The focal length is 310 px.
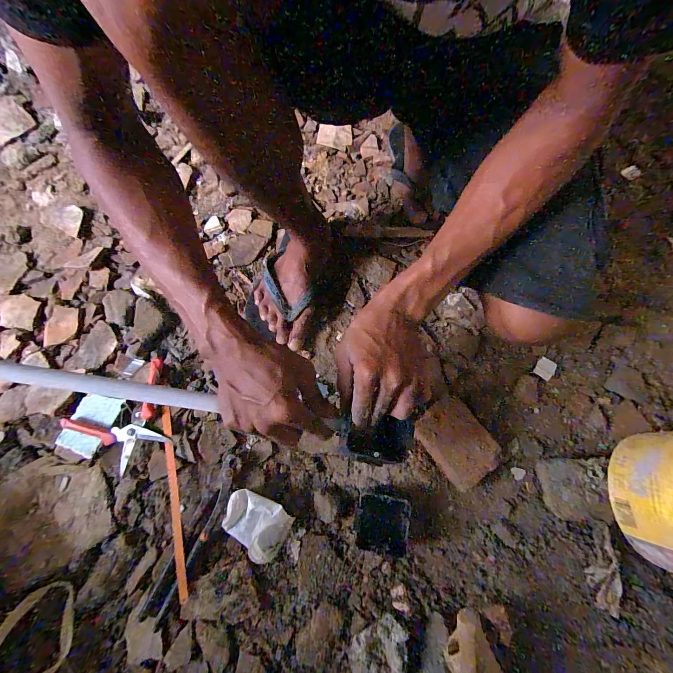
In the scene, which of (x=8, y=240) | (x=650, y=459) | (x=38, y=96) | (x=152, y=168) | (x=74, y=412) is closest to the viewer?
(x=152, y=168)

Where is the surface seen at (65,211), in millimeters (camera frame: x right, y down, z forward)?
(-550, -253, 630)

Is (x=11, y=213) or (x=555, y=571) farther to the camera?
(x=11, y=213)

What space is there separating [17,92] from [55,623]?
3.567 feet

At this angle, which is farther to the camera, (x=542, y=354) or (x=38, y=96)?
(x=38, y=96)

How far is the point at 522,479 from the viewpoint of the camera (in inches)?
17.17

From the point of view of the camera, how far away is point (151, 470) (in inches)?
18.64

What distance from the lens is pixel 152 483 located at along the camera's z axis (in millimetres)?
467

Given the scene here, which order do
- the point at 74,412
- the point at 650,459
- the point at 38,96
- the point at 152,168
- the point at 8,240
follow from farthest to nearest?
the point at 38,96, the point at 8,240, the point at 74,412, the point at 650,459, the point at 152,168

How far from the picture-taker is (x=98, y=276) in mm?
582

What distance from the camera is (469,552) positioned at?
0.422 metres

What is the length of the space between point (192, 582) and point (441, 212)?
2.226 ft

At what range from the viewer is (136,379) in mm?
493

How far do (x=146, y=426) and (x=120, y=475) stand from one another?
0.261 feet

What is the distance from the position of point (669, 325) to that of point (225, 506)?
755 millimetres

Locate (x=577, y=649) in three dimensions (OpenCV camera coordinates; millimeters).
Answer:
(293, 379, 377)

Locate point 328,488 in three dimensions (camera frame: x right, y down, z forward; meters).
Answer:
(-0.011, 0.223, 0.456)

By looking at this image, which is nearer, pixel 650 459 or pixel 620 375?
pixel 650 459

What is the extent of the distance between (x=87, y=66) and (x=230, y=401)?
29.9 cm

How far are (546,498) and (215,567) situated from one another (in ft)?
1.492

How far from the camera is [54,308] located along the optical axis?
0.556 m

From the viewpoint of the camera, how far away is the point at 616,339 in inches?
20.42

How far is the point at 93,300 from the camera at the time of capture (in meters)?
0.562
